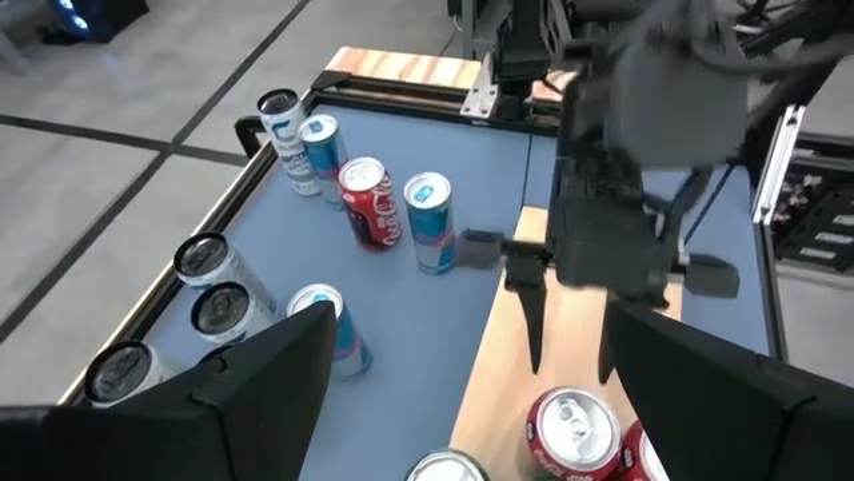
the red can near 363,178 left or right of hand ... left
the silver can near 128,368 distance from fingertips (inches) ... 15
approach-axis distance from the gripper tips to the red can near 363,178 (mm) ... 418
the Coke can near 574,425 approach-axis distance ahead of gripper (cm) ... 13
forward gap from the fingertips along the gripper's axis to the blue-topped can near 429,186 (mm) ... 380
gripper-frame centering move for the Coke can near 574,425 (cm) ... 9 to the right, then 16 down
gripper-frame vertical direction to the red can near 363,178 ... down
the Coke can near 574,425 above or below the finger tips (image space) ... below
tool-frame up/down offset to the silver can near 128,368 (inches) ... 7 down
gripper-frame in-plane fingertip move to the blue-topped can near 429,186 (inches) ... 1 to the left, then 2 down
